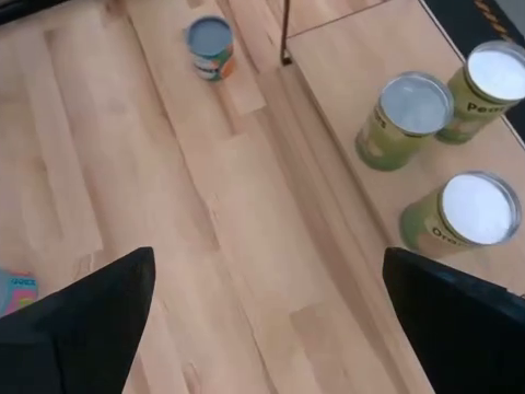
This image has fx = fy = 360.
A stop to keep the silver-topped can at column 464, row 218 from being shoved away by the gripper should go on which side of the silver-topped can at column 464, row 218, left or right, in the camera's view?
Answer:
right
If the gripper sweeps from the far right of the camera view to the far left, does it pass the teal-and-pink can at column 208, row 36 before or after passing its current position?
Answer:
after
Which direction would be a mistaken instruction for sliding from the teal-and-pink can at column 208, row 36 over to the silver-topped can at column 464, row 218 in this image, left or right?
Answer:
left
